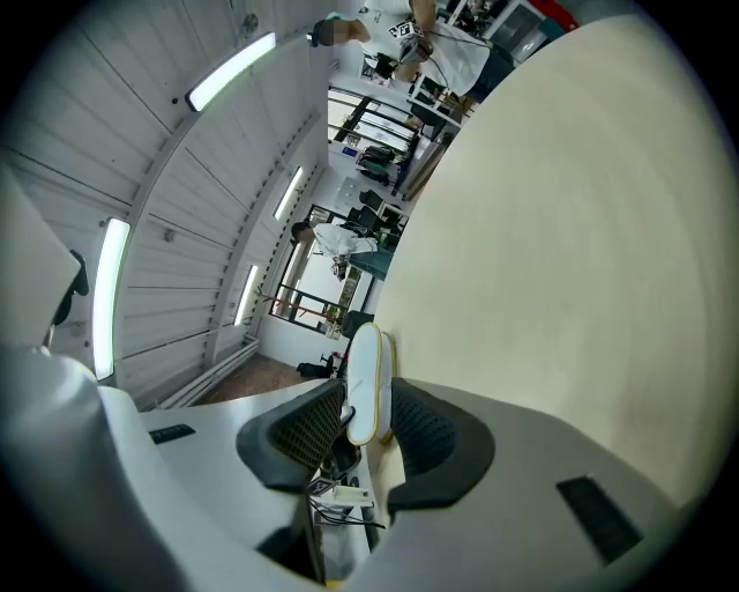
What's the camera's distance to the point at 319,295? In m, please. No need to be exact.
around 4.99 meters
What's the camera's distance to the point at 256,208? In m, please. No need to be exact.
around 2.69 meters
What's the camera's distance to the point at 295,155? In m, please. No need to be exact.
around 3.07 meters
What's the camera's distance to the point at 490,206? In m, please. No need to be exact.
around 0.23 meters
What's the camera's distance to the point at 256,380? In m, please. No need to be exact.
around 3.32 meters
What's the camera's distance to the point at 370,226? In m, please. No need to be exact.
around 2.49 meters
